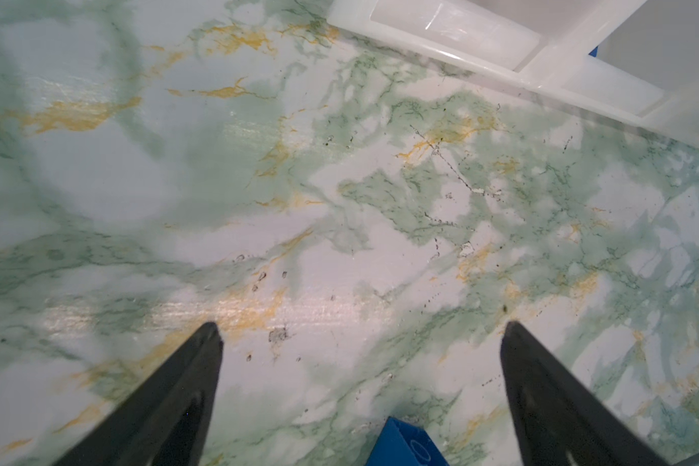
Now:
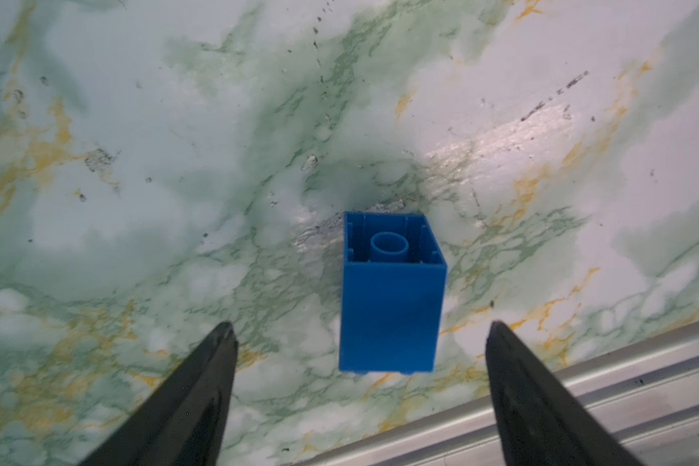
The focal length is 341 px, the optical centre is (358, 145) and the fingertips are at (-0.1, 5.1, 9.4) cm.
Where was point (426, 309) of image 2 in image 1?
out of view
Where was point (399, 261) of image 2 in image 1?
[426, 464]
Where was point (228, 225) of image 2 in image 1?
[324, 407]
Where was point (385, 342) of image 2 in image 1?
out of view
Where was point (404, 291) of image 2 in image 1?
out of view
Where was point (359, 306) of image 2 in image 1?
out of view
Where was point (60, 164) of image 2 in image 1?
[253, 329]
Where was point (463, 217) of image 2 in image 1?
[440, 436]
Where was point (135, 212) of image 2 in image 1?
[275, 379]
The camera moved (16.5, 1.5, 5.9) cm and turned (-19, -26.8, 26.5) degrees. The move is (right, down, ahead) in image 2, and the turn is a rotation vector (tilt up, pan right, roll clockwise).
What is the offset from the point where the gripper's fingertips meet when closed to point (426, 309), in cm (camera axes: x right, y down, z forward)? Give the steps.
In image 1: out of view, so can't triangulate
Estimated depth ≈ 10.6 cm
Right of the camera ≈ 2.1 cm
Down from the camera ≈ 4.8 cm
Offset = (right, down, depth) - fingertips = (2.1, 4.8, 10.6) - (-0.1, 5.1, 9.4) = (2.2, -0.3, 1.2) cm
Between the fingers? maybe
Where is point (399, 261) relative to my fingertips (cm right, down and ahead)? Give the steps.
In image 1: (426, 464)
Lens distortion: small
Without the rotation = (426, 464) rotated by (19, 26.8, -26.5) degrees = (716, 261)
Shift in x = 716 - 399 = 317 px
Pixels from centre = 716 - 358 = 358 px
Depth = (focal length · move right - pixels from centre · move ahead) / shift = (341 · 16.5 - 358 · 5.9) / 317 = (5626.5 - 2112.2) / 317 = 3514.3 / 317 = 11.1 cm
Right of the camera ≈ 1.3 cm
Down from the camera ≈ 3.5 cm
Offset = (right, down, depth) - fingertips = (1.3, 3.5, 11.1) - (-0.1, 5.1, 9.4) = (1.4, -1.6, 1.7) cm
Between the fingers? no
